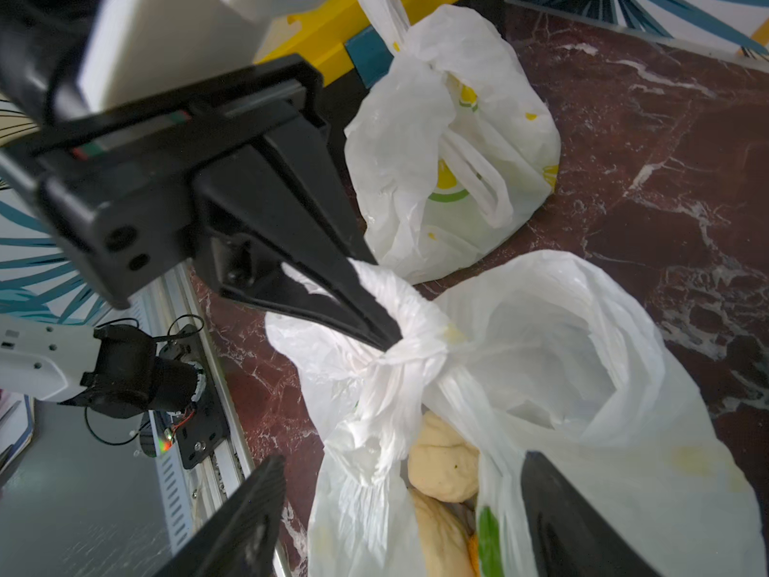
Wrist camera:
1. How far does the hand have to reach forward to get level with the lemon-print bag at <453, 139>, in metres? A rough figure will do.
0.25 metres more.
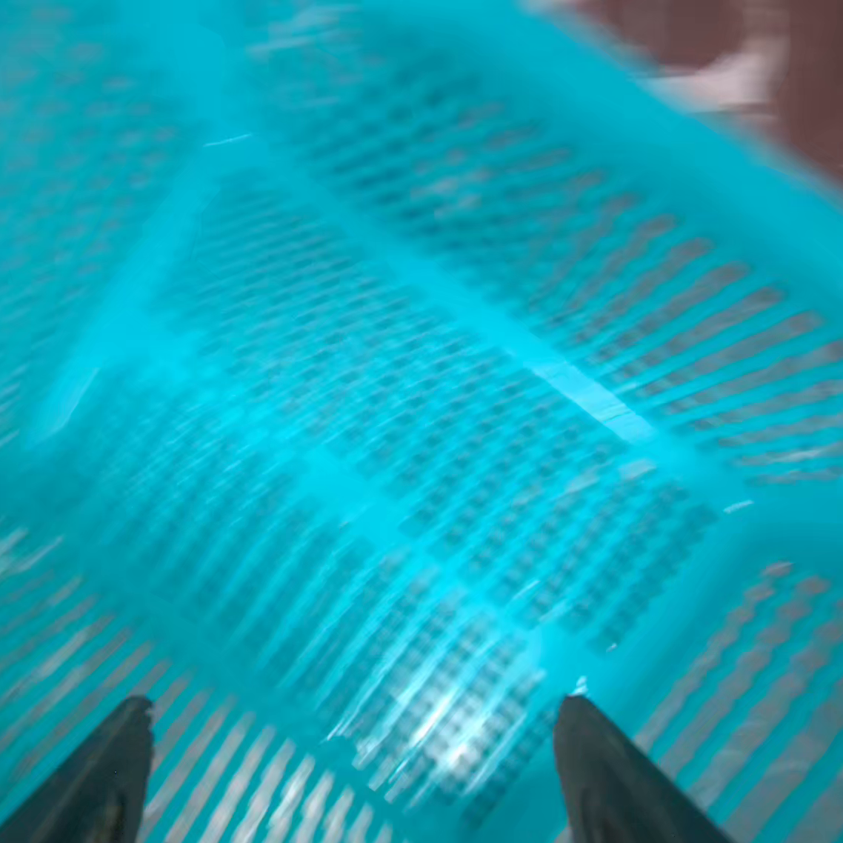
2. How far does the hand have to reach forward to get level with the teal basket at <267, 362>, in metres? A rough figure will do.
0.16 metres more.
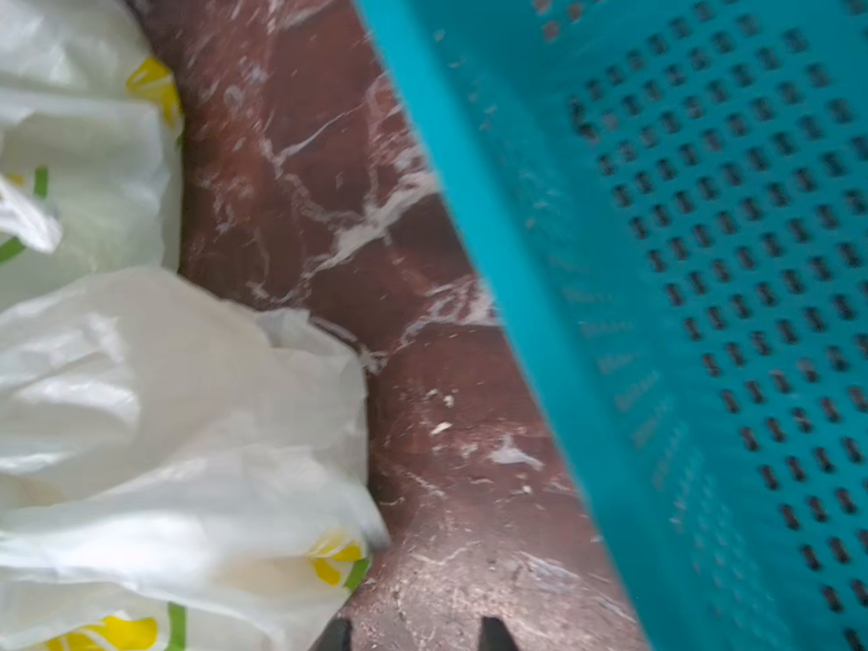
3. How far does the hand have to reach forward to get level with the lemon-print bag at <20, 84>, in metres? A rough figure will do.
0.21 metres more.
